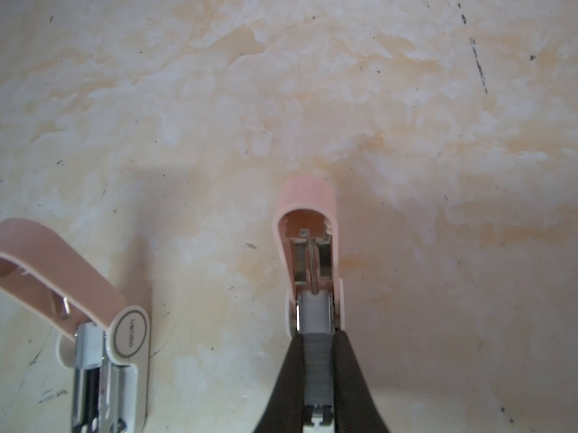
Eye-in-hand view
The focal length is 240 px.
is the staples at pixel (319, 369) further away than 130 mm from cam No.
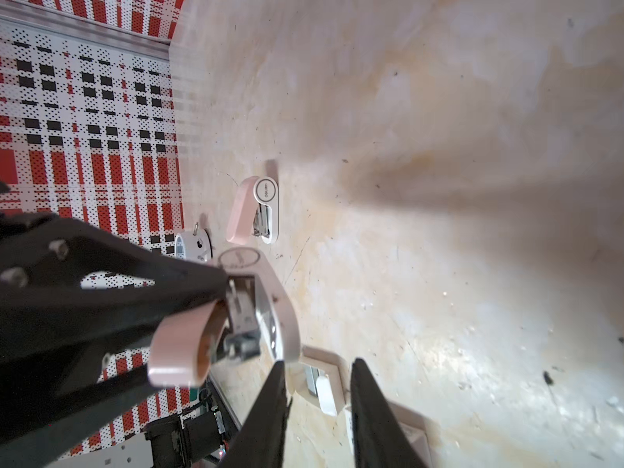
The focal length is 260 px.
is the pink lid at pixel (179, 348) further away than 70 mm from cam Yes.
